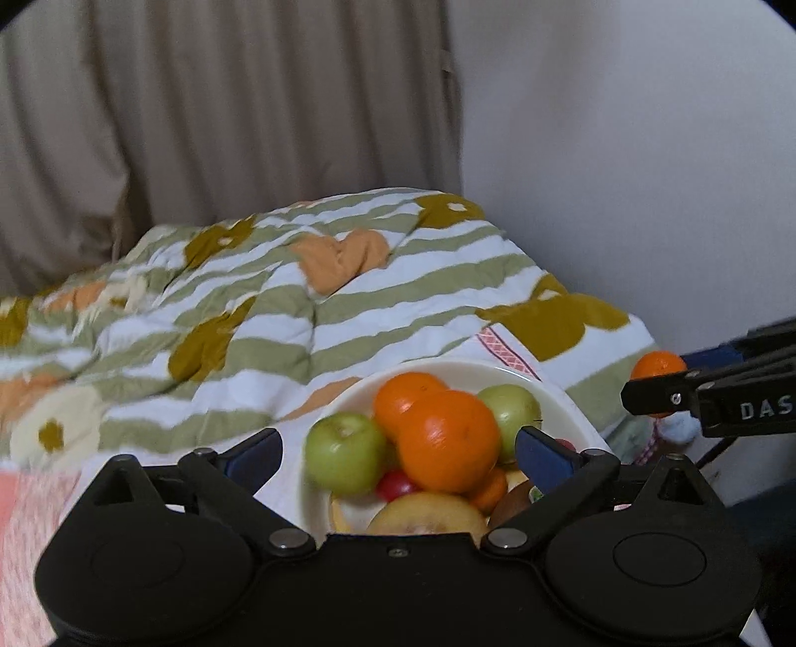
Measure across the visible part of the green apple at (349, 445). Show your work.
True size: about 5.2 cm
Edge pixels: (349, 412), (349, 497)
Size in pixels = 497 - 412 = 85 px
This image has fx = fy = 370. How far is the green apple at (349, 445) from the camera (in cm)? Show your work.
Depth = focal length * true size / size in pixels = 370 * 5.2 / 85 = 22.6 cm
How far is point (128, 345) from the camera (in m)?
0.632
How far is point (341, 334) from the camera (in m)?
0.658
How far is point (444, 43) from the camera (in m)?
0.892
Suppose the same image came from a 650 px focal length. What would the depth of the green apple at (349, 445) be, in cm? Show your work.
Depth = focal length * true size / size in pixels = 650 * 5.2 / 85 = 39.8 cm
